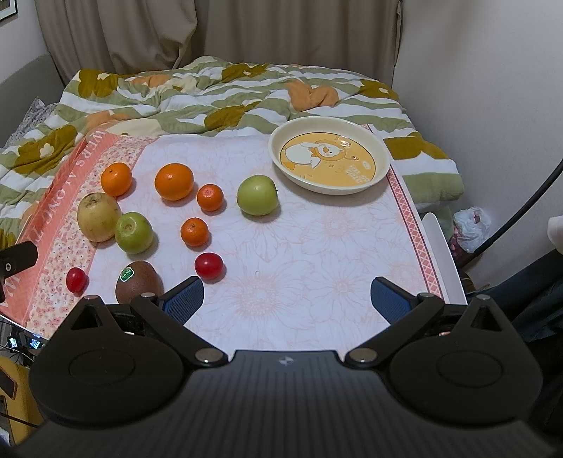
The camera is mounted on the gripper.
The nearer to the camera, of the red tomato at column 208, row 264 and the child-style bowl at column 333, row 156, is the red tomato.
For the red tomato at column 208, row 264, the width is 3.3 centimetres.
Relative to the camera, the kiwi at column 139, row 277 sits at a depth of 25.0 centimetres.
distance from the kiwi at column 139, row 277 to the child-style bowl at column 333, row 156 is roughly 35.1 centimetres
